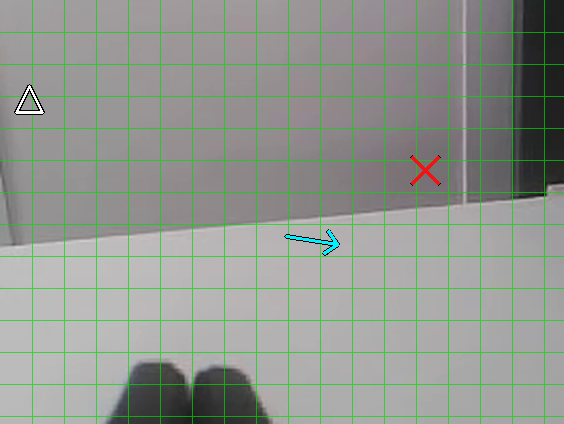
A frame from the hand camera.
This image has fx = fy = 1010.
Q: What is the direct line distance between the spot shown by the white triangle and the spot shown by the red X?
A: About 18.0 in
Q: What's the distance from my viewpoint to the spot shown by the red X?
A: About 46.6 in
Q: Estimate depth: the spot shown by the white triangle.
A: About 43.0 in
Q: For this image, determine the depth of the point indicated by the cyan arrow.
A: About 27.9 in
